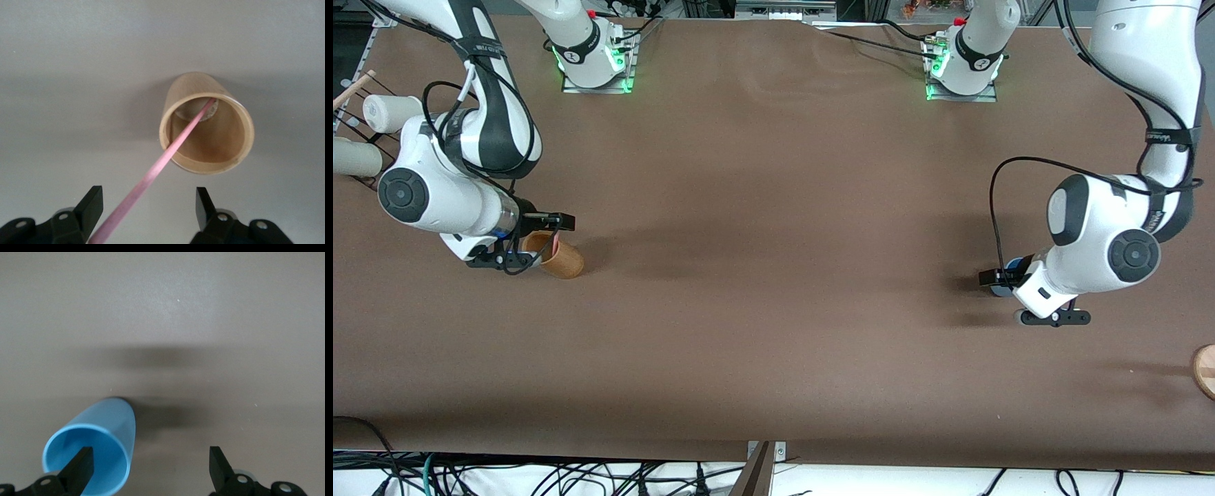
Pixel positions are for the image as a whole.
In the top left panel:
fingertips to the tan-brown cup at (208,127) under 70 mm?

no

